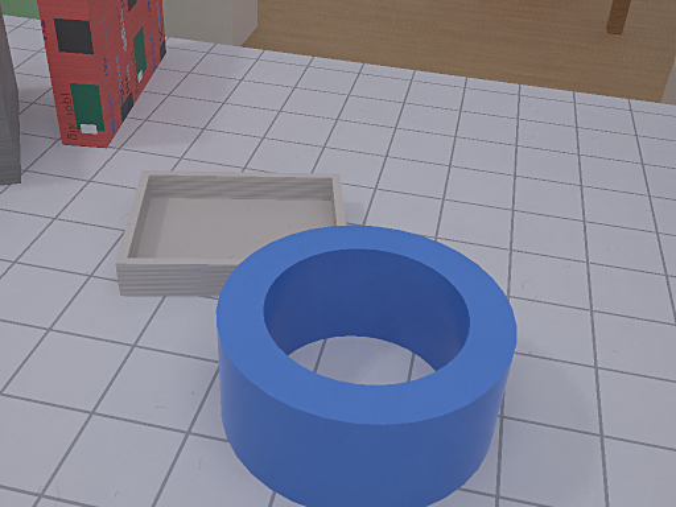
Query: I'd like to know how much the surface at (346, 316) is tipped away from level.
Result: about 90°
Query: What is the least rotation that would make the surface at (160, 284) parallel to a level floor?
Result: about 90°
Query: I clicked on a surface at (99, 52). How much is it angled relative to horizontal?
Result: about 89°
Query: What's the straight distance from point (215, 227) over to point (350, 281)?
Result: about 10.2 cm
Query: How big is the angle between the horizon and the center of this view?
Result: about 36°
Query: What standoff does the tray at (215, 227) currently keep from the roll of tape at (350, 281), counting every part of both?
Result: about 1.0 cm
